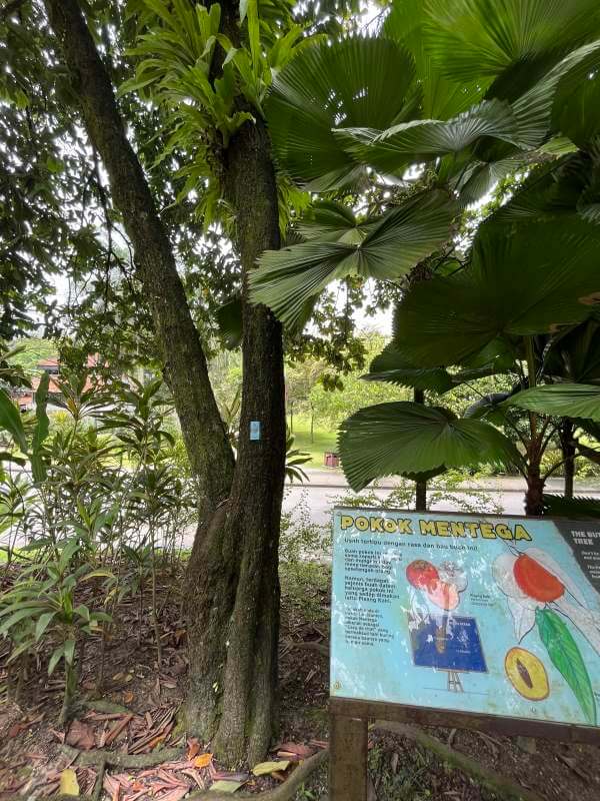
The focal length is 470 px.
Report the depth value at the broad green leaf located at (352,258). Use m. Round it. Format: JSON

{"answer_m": 1.8}

